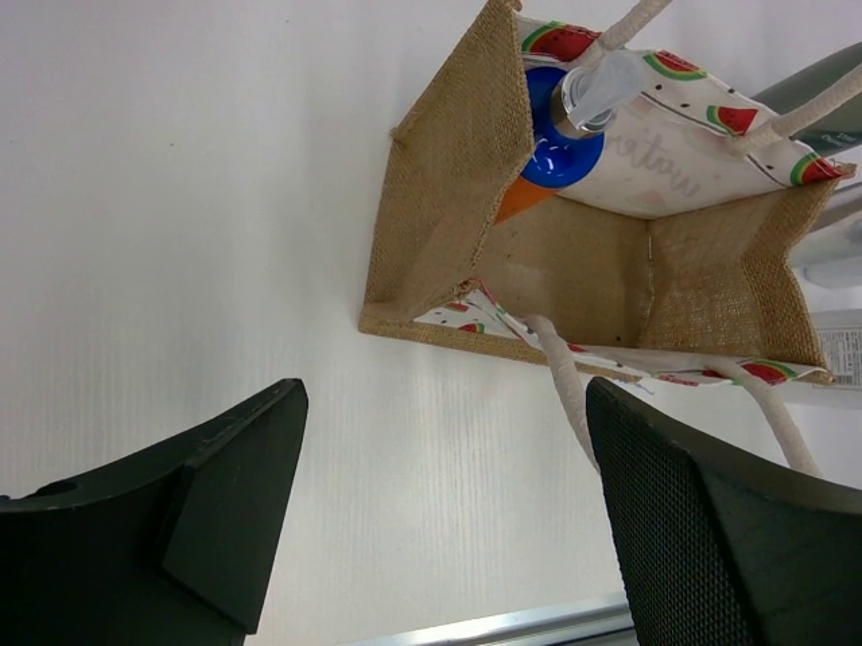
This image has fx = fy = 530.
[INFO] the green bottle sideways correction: Right 28.5 cm
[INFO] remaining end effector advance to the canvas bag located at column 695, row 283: 15.5 cm
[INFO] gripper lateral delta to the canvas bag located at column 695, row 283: Right 16.2 cm
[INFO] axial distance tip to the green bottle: 26.9 cm
